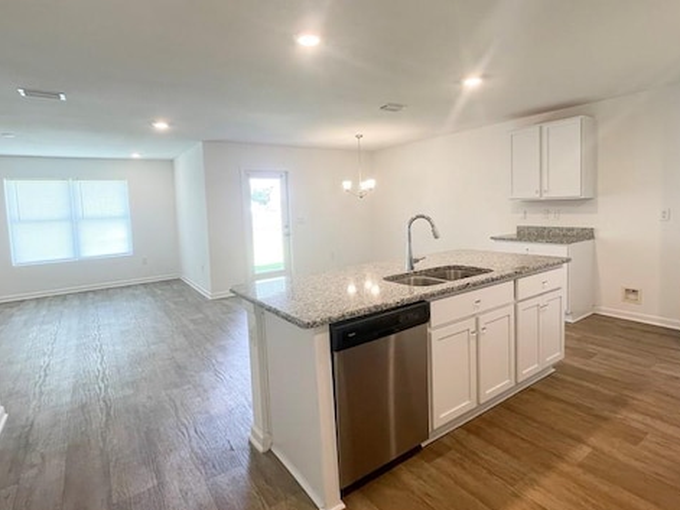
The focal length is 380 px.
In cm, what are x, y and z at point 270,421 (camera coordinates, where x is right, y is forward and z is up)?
(-40, 230, -96)

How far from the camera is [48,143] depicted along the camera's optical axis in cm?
539

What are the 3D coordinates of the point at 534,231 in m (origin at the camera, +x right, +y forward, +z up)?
(2.49, 4.85, 0.31)

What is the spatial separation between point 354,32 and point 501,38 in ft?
3.20

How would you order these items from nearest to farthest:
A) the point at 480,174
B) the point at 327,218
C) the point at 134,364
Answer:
the point at 134,364
the point at 480,174
the point at 327,218

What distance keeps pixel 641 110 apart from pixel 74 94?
545cm

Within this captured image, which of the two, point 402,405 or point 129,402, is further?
point 129,402

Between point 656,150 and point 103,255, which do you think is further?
point 103,255

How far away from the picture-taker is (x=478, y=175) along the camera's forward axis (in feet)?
17.9

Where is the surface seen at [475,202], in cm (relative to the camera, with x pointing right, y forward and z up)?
(200, 558, 78)

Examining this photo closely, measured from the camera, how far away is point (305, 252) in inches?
268

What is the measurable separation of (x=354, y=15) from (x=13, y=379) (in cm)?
403

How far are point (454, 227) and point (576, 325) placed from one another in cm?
236

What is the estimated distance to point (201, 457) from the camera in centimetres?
229

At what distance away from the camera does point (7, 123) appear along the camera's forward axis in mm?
4134

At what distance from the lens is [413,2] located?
6.30ft

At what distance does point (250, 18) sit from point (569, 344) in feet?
12.3

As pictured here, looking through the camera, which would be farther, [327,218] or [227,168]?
[327,218]

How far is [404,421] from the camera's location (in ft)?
6.91

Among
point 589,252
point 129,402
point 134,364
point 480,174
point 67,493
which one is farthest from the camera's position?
point 480,174

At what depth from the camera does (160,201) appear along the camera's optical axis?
758 cm

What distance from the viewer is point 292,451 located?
2.10m

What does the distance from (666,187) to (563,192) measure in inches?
35.2
